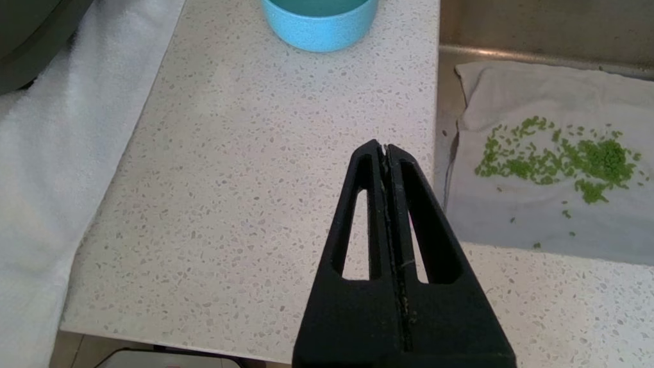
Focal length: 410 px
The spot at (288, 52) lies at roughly 14.9 in from the camera.
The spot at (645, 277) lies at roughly 11.6 in from the camera.
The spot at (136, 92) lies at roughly 14.2 in from the camera.
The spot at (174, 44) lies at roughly 15.2 in from the camera.
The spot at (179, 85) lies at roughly 14.4 in from the camera.
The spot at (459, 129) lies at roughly 23.1 in from the camera.
